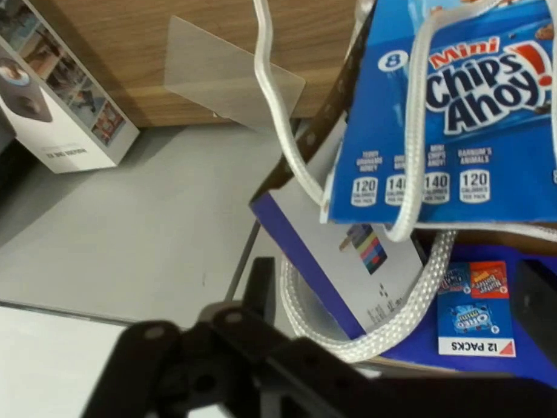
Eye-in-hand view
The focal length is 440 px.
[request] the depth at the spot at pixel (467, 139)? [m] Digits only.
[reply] 0.171
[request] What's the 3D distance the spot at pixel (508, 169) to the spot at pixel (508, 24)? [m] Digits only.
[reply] 0.084
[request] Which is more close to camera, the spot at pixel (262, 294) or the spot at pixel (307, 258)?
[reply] spot at pixel (262, 294)
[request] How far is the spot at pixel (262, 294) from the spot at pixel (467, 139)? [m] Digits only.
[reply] 0.103
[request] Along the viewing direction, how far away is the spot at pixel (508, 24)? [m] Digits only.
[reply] 0.197
